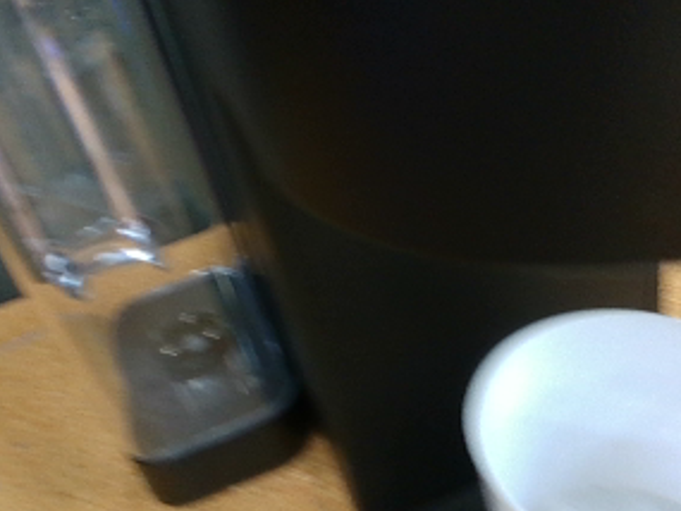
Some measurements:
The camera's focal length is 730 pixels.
Checking pixel 295,151 against pixel 15,402, the farther from the camera turns out to be pixel 15,402.
The camera is separated from pixel 591,423 by 0.21 meters.
Pixel 22,111 and pixel 591,423 sit about 0.18 meters from each other.
Looking through the camera, pixel 22,111 is about 0.18 meters away.
